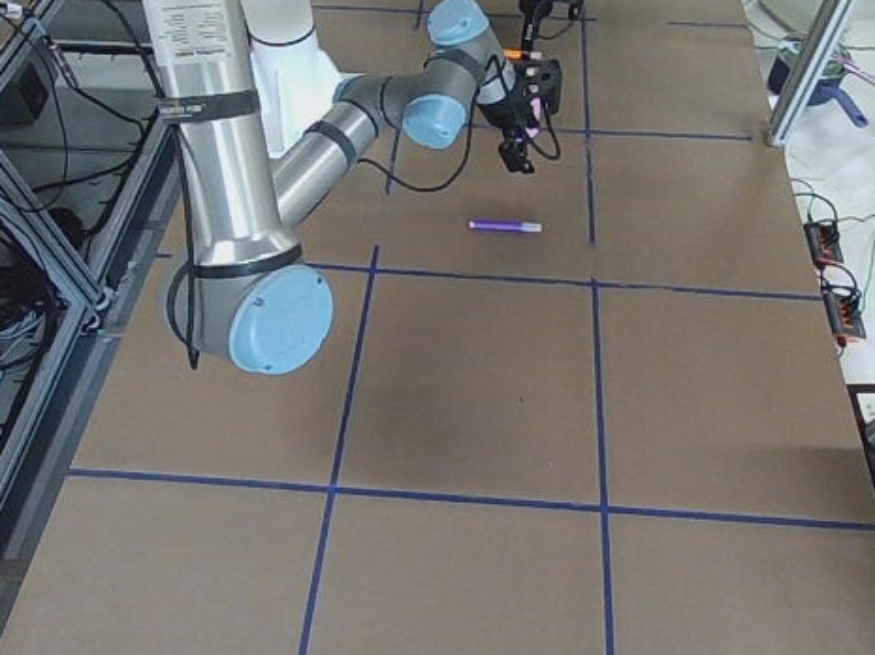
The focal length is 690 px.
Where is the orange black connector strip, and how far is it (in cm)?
(843, 305), 128.9 cm
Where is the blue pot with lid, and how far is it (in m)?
(828, 89), 1.603 m
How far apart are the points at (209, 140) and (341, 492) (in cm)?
57.9
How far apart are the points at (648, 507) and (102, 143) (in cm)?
230.9
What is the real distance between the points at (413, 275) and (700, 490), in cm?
59.5
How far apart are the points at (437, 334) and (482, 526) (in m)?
0.332
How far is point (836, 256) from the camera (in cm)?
137.5
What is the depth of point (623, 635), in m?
0.912
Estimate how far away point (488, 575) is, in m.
0.957
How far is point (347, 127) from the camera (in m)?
0.948
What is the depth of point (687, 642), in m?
0.908
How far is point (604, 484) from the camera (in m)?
1.029
